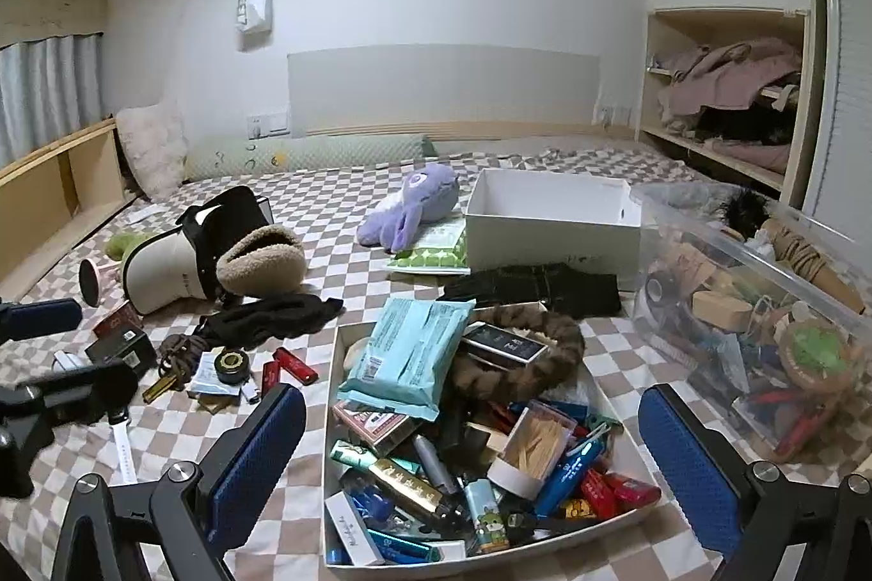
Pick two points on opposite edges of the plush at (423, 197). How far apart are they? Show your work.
Physical size ≈ 20.1 cm
Edge pixels: (377, 245), (452, 169)
Apparent size = √((452 − 377)² + (245 − 169)²) = 107 px
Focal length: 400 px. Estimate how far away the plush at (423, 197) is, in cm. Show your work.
Depth = focal length × physical size ÷ apparent size = 400 × 20.1 ÷ 107 = 75.1 cm
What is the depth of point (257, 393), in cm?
40.8
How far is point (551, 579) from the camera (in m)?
0.237
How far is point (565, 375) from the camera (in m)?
0.347
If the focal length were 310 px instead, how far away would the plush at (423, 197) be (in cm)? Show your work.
Depth = focal length × physical size ÷ apparent size = 310 × 20.1 ÷ 107 = 58.2 cm
